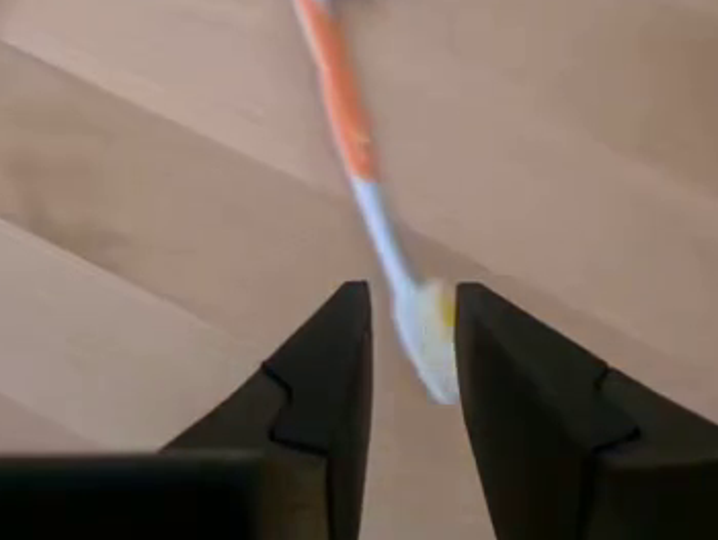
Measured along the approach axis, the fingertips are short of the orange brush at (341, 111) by 9.5 centimeters.
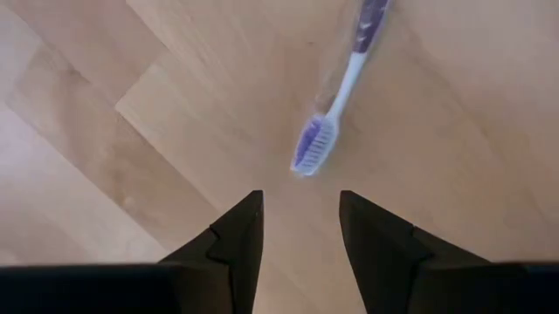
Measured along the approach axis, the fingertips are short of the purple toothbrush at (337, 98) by 5.0 centimeters.
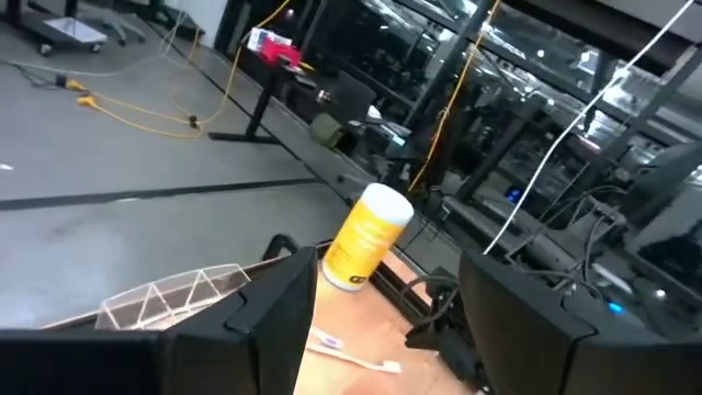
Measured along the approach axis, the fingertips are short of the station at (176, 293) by 30.1 centimeters.
